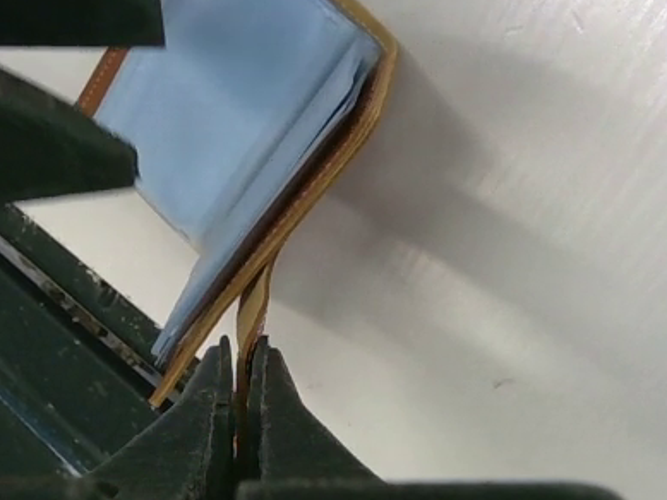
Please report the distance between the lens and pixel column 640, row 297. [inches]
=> It's 7.4 inches away.
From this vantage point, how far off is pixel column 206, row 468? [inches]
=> Close to 3.1 inches.
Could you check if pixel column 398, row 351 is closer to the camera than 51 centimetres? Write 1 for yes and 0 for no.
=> 1
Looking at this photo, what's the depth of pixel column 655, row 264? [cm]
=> Estimated at 18.6 centimetres.
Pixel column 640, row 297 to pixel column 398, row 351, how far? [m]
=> Roughly 0.074 metres.
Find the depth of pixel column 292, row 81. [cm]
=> Close to 21.0 centimetres.
